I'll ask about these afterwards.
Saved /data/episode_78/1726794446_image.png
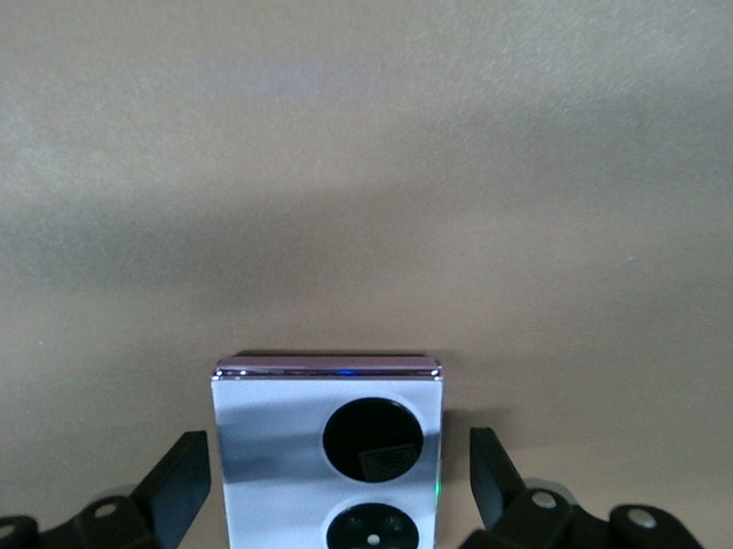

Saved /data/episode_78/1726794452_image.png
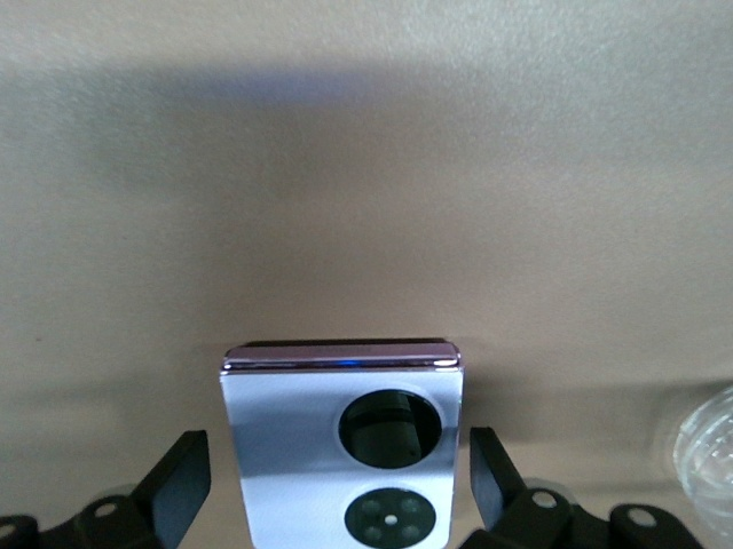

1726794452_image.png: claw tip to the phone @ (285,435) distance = 0.03 m
